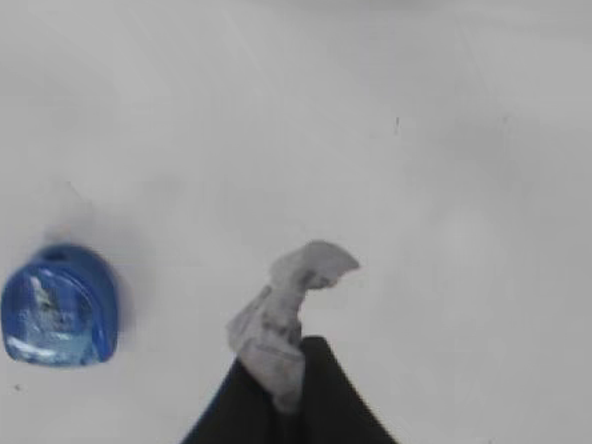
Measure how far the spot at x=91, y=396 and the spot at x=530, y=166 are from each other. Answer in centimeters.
18.0 centimeters
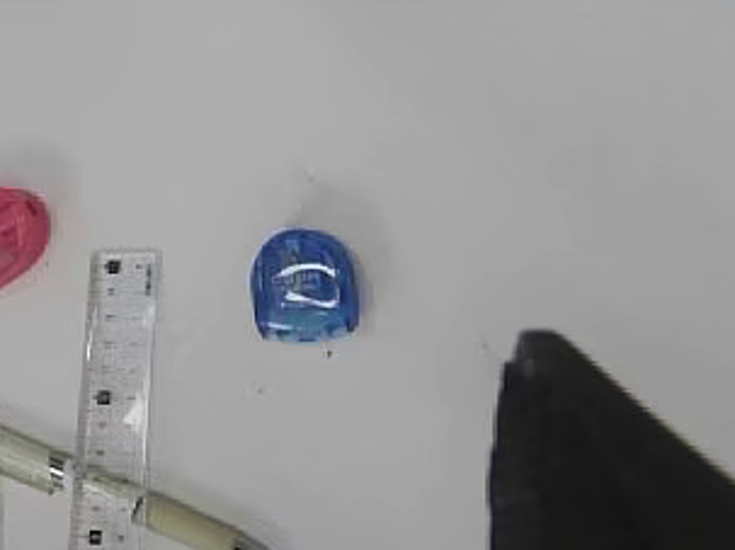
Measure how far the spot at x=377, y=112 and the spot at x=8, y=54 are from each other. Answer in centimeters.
15.8 centimeters
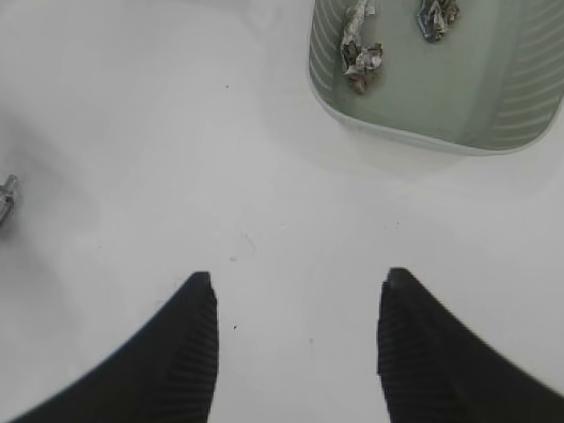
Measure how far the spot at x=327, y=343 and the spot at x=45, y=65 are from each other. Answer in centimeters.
30.8 centimeters
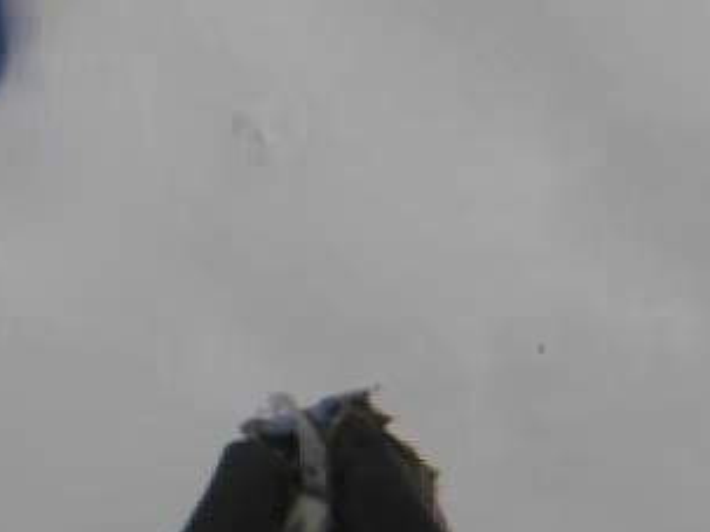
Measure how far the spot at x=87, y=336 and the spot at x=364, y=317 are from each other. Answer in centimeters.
5.9 centimeters
